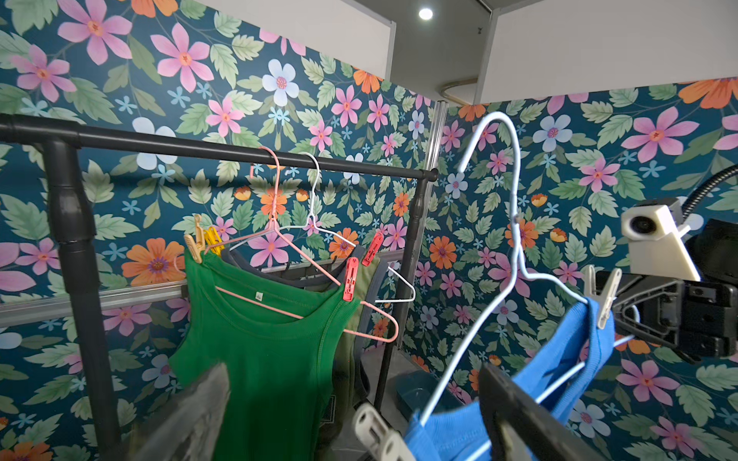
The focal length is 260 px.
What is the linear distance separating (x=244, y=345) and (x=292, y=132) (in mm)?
477

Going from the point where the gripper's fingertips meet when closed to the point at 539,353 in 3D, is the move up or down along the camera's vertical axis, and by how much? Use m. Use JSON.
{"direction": "down", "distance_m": 0.054}

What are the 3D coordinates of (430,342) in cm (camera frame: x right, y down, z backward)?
(30.9, 43.6, -108.2)

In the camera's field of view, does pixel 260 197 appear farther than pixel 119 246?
Yes

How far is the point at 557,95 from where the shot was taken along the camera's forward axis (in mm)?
684

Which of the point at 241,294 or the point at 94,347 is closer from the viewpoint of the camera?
the point at 94,347

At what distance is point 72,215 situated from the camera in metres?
0.243

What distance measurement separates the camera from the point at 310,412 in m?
0.395

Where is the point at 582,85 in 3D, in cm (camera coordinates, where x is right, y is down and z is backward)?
(57.7, -35.1, -65.4)

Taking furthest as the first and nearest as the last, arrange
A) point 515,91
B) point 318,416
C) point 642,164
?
point 515,91, point 642,164, point 318,416

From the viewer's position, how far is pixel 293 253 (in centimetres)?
77.2

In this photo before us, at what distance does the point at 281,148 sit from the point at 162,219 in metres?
0.302

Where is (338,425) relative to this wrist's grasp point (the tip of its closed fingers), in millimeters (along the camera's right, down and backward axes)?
(-36, 305, -409)

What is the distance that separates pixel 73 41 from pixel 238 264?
419 millimetres

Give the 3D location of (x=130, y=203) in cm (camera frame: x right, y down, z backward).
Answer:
(-44.7, -5.4, -50.7)

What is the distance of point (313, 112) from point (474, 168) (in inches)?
22.10

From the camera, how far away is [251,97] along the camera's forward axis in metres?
0.580

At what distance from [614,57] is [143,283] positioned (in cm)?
118.5

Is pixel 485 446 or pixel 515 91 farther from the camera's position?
pixel 515 91

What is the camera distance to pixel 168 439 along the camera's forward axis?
6.4 centimetres

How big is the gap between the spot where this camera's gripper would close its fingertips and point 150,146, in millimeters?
313

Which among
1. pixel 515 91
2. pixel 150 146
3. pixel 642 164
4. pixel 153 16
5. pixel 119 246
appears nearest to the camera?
pixel 150 146

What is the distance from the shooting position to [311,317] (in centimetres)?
36.8

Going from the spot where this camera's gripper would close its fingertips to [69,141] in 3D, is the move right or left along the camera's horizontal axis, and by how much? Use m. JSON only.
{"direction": "left", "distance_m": 0.260}

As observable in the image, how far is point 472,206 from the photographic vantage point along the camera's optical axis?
88.9 cm

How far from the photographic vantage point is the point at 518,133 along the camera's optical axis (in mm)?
762

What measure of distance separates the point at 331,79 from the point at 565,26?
637mm
